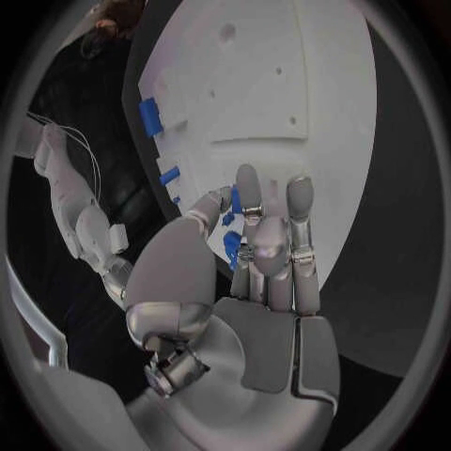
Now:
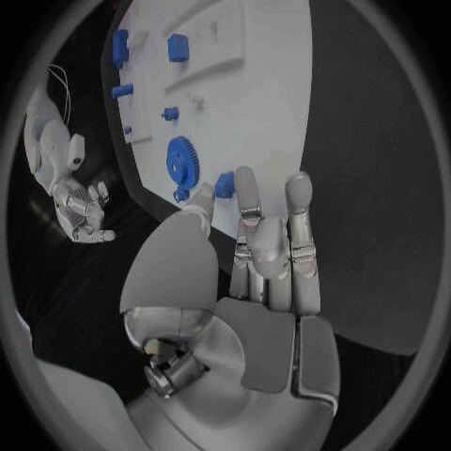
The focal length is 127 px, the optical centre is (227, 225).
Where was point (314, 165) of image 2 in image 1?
[334, 282]
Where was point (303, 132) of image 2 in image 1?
[330, 268]
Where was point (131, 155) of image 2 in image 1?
[173, 204]
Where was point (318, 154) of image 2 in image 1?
[337, 278]
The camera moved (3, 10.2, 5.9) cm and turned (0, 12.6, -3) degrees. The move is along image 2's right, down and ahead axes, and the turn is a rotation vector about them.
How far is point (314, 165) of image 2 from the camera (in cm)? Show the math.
Same point in image 1: (334, 282)
Lens distortion: too large to triangulate
Depth ≈ 8.5 cm
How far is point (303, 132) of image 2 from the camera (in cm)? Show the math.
Same point in image 1: (330, 268)
Lens distortion: too large to triangulate
Depth ≈ 7.7 cm
